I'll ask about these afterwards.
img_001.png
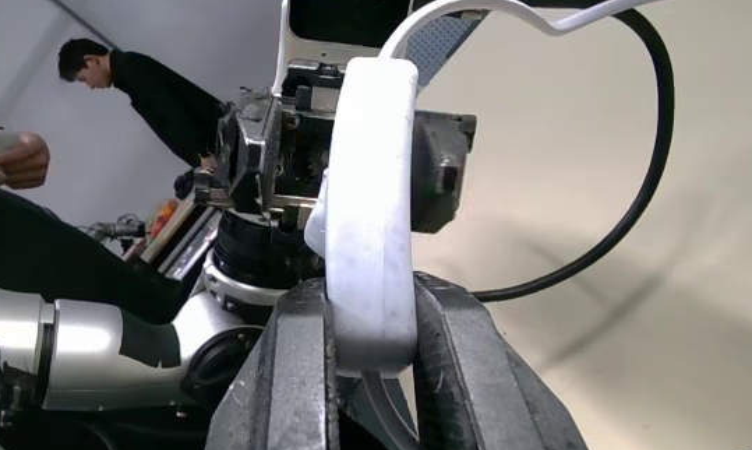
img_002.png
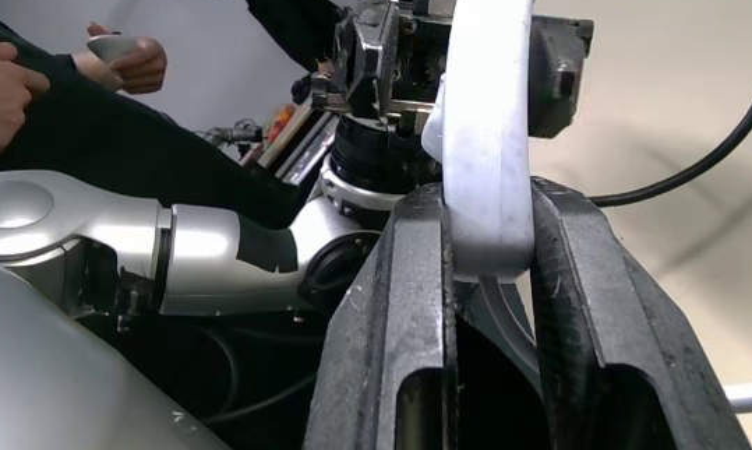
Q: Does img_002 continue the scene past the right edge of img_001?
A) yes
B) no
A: B
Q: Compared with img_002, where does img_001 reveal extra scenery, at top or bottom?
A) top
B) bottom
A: A
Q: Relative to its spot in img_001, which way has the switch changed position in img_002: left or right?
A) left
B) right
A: B
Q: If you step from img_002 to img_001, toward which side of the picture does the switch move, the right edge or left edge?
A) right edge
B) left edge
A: B
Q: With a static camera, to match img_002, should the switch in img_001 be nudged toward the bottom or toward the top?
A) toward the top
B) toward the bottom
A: A
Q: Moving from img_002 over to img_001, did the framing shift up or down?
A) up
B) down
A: A
